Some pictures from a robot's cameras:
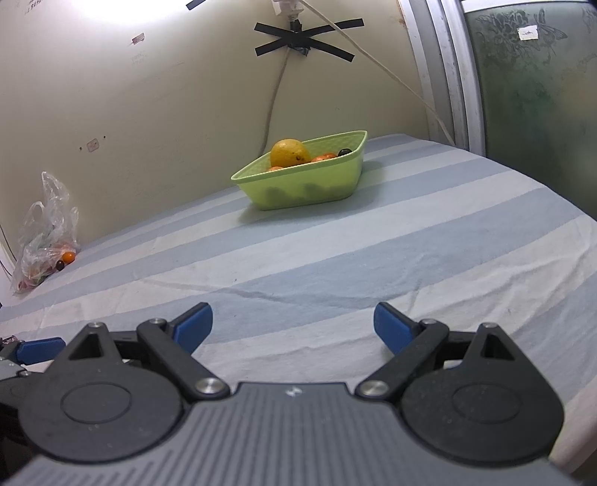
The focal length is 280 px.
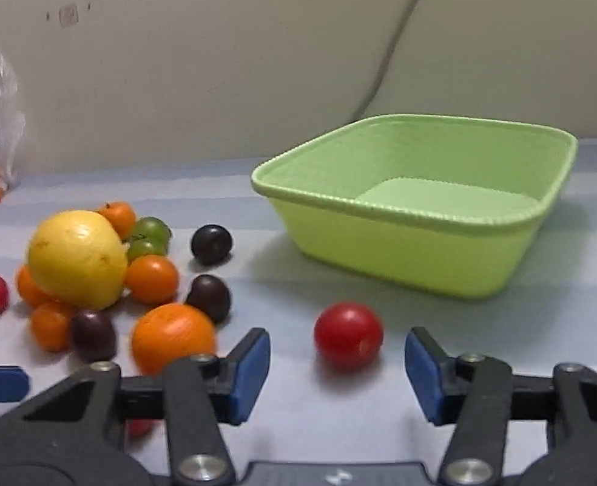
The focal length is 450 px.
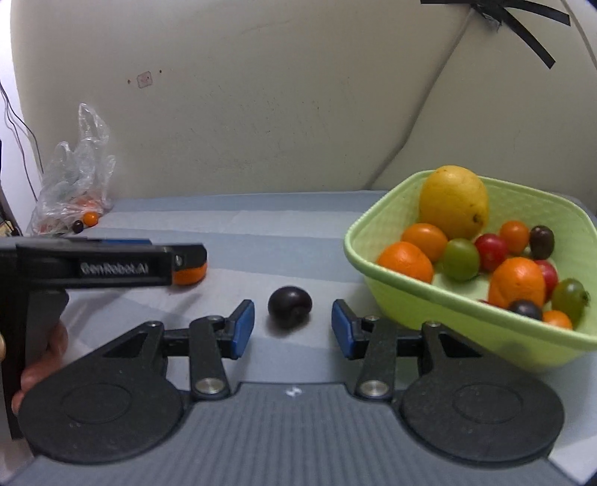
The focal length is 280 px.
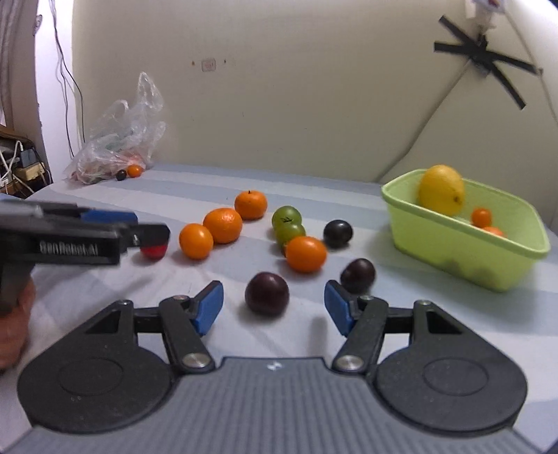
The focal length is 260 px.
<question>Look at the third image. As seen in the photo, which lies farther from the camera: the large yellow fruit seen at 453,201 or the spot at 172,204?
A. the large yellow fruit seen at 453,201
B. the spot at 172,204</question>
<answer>B</answer>
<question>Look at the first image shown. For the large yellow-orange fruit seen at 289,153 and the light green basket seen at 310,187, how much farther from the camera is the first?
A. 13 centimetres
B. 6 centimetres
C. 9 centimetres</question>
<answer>C</answer>
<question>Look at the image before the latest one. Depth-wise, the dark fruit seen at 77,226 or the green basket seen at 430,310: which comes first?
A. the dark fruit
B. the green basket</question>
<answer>B</answer>
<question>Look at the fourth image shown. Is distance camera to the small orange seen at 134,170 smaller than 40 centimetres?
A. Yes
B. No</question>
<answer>B</answer>
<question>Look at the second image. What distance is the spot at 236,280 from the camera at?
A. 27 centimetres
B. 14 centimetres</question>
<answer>A</answer>
